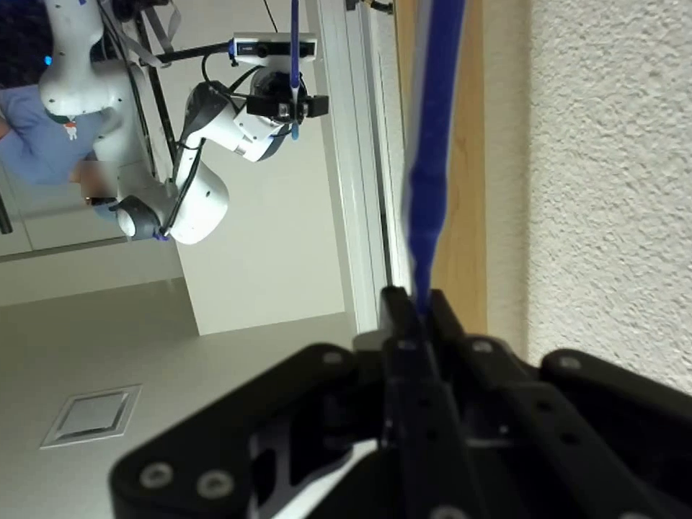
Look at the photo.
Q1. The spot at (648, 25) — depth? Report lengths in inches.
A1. around 11.7 inches

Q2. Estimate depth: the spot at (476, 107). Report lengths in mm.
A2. around 438 millimeters

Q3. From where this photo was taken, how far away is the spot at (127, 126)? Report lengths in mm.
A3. around 1393 millimeters

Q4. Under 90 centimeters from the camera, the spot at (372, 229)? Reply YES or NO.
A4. NO

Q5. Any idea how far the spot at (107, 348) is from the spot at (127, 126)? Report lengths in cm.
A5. around 189.0 centimeters

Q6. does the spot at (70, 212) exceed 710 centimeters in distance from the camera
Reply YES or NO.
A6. NO

